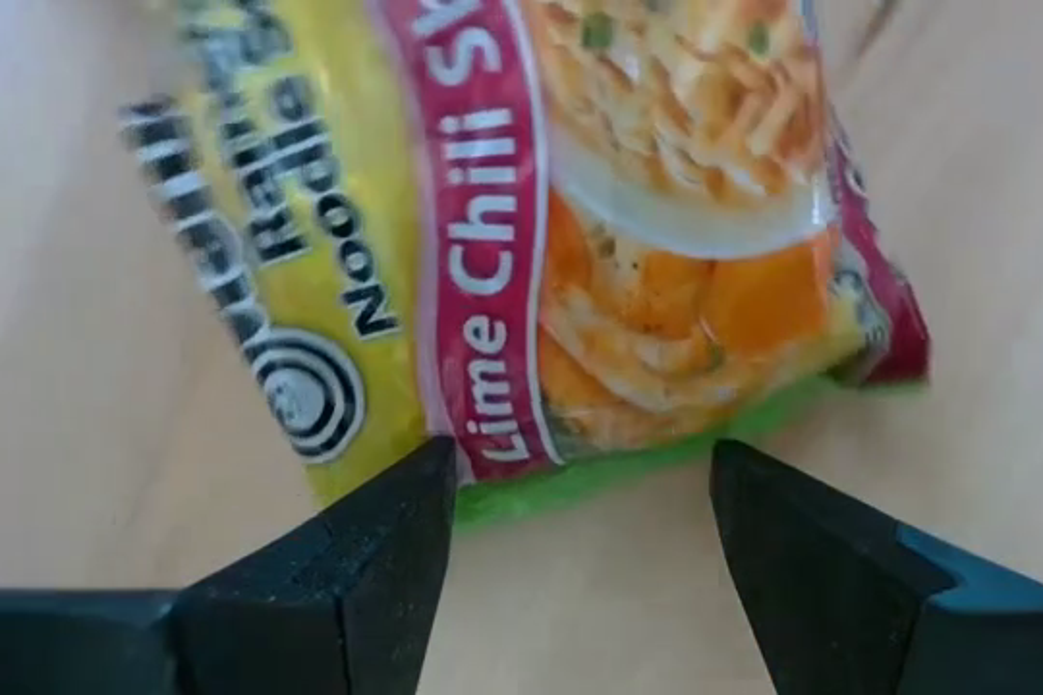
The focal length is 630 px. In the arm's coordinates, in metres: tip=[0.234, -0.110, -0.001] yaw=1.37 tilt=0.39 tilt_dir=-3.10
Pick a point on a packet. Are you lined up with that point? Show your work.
Packet: at (510, 199)
Spot straight below the gripper: (581, 453)
Error right in the picture ≈ -0.009 m
Error up in the picture ≈ 0.039 m
Picture right, in the arm's axes = (cos(yaw), sin(yaw)) = (cos(1.37), sin(1.37)) = (0.199, 0.980)
Picture up, in the arm's axes = (-sin(yaw), cos(yaw)) = (-0.980, 0.199)
Move = error right × picture right + error up × picture up = -0.009 × (0.199, 0.980) + 0.039 × (-0.980, 0.199) = (-0.040, -0.001) m
Goal = tip + move = (0.234, -0.110) + (-0.040, -0.001) = (0.194, -0.111) m
Distance to move = √((-0.040)² + (-0.001)²) = 0.040 m
Lined up (within 0.02 m)? 0.040 ≥ 0.02, so no
